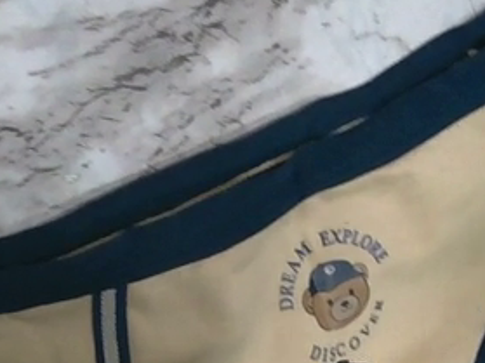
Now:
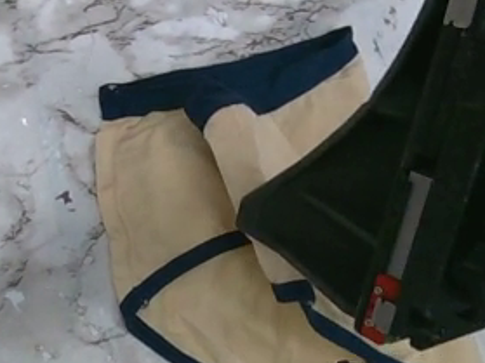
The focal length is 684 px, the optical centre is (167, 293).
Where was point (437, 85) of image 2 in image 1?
moved
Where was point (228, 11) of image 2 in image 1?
out of view
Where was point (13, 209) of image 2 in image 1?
out of view
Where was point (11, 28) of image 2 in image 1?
out of view
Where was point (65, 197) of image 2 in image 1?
out of view
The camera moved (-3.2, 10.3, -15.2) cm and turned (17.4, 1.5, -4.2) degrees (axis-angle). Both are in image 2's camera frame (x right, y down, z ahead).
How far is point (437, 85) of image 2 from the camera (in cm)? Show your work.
In image 1: it moved, so can't triangulate
Depth ≈ 17.1 cm
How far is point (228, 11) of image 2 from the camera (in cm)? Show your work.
In image 1: out of view, so can't triangulate
Depth ≈ 32.0 cm
